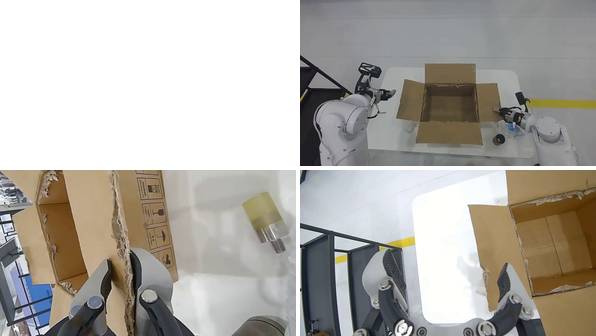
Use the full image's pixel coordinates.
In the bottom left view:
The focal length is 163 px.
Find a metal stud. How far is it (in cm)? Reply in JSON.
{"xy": [264, 220], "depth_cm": 15.2}
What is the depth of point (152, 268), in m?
0.103
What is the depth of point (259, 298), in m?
0.182
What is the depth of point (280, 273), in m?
0.158
